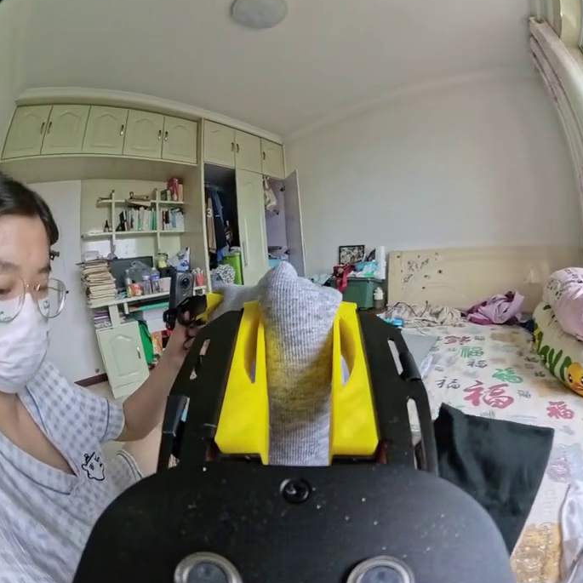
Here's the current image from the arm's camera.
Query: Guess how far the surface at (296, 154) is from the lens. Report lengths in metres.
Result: Roughly 3.147 metres.
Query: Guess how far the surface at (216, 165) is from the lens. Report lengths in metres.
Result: Roughly 2.521 metres.
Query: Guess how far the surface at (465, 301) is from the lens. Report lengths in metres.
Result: Roughly 2.053 metres.
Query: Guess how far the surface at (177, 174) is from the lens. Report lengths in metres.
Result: Roughly 2.510 metres.
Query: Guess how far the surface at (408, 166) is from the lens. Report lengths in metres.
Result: Roughly 2.312 metres.
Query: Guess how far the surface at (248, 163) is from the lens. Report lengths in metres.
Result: Roughly 2.829 metres.
